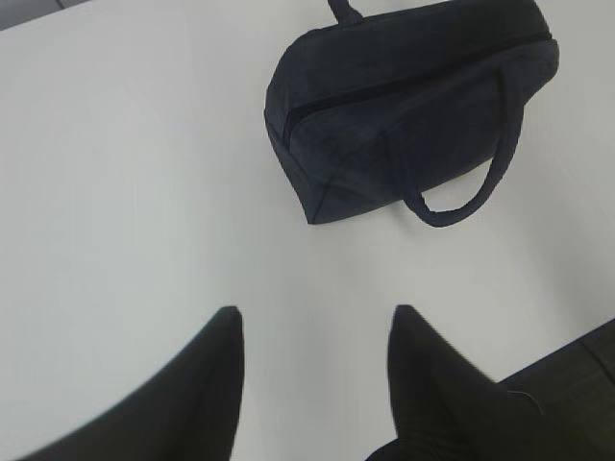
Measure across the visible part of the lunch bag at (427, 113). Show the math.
Actual size ≈ 21.6 cm
Edges: (264, 113), (523, 113)
Size in the image = 523 - 264 = 259 px
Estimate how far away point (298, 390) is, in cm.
45.5
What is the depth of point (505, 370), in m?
0.473
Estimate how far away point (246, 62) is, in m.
0.541
